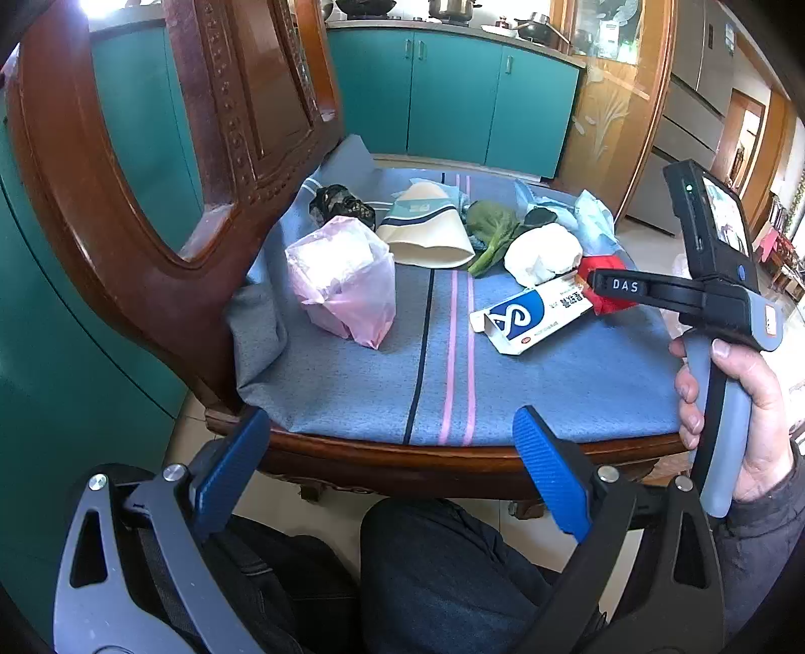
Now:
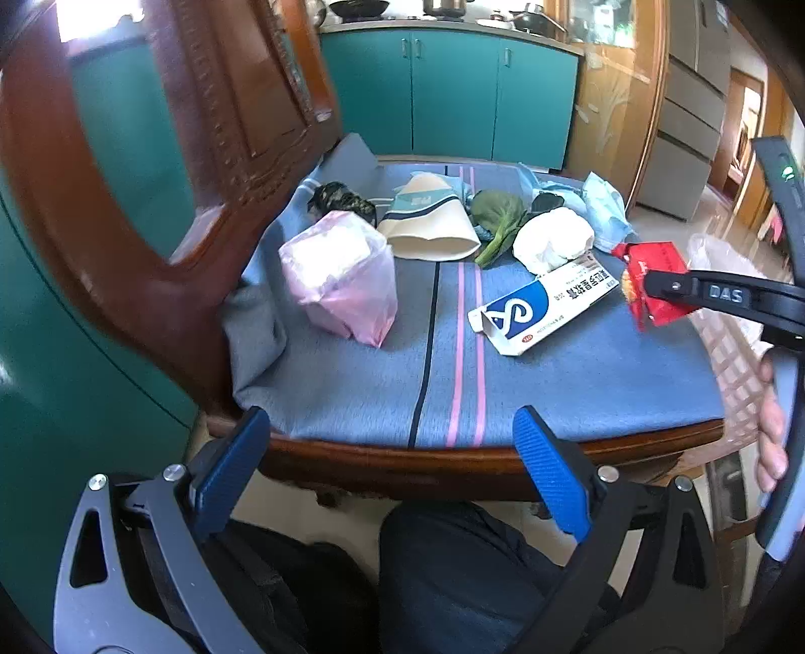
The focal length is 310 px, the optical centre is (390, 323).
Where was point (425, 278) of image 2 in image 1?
[420, 284]
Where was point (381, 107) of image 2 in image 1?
[378, 106]
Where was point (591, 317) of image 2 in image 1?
[576, 328]
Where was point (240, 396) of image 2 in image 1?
[243, 392]
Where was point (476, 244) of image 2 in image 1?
[470, 254]
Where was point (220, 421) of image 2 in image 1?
[220, 417]
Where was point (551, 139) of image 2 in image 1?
[545, 148]
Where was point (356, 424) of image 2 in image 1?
[354, 422]
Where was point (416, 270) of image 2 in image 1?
[412, 276]
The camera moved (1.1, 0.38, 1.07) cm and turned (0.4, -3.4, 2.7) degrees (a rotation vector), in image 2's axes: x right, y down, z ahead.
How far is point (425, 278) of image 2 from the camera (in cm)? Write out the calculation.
In image 1: (420, 284)
Lens distortion: small
Without the rotation = (420, 284) rotated by (-0.4, 3.4, -2.7) degrees = (437, 284)
Parallax in x = 437 − 425 = 12 px
Pixels from centre = 437 − 390 = 47 px
Depth = (focal length × move right − pixels from centre × move ahead) ÷ parallax = (310 × 1.1 − 47 × 1.07) ÷ 12 = (341 − 50.29) ÷ 12 = 290.71 ÷ 12 = 24.2 cm
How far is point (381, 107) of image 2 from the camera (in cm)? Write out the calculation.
In image 1: (378, 106)
Lens distortion: too large to triangulate
Estimated depth ≈ 126.0 cm
